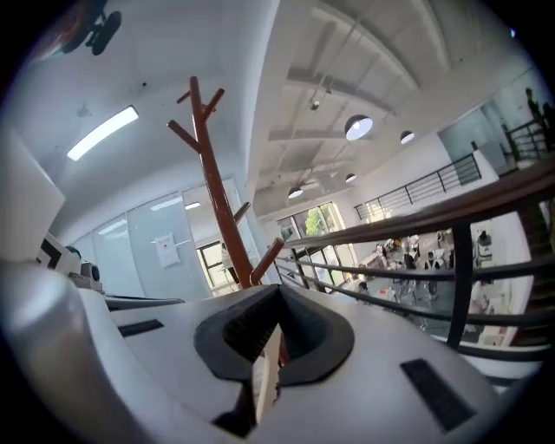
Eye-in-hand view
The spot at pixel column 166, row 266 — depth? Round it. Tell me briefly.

155 centimeters.

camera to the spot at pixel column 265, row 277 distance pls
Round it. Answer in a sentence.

The depth is 205 centimeters.

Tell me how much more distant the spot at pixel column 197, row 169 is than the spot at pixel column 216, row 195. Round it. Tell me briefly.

174 centimeters, approximately.

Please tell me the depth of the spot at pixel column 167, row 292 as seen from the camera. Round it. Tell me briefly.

Roughly 146 centimeters.

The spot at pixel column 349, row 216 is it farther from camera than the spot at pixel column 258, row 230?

Yes.

